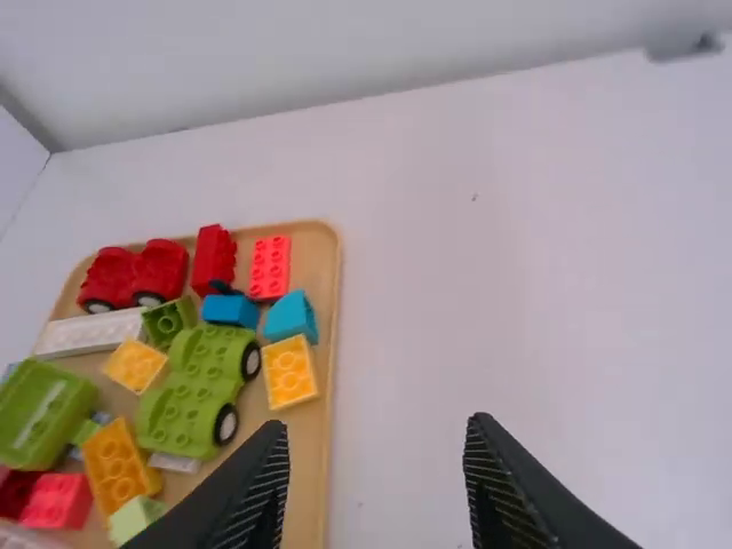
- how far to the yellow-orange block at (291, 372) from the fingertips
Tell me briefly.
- 22.2 cm in a straight line.
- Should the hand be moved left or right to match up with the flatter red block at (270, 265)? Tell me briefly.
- Left, I think.
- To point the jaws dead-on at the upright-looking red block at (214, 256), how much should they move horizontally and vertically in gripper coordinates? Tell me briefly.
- Move the gripper 13.3 cm left and 7.3 cm down.
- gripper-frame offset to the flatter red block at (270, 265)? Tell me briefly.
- You'd move 9.0 cm left, 8.5 cm down and 27.6 cm forward.
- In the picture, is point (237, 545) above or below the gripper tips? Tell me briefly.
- In the picture, point (237, 545) is below the gripper tips.
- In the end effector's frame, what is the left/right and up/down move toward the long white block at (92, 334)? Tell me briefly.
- You'd move 23.8 cm left and 13.3 cm down.
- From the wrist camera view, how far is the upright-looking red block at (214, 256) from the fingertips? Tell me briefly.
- I'd put it at 30.8 cm.
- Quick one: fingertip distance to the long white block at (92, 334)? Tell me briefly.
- About 36.5 cm straight-line.
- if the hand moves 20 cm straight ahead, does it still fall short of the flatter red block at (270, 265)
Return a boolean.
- True
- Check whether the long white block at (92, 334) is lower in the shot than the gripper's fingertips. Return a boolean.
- False.
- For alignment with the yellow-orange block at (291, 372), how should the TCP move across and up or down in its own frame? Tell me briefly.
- Go 5.9 cm left and 12.0 cm down.
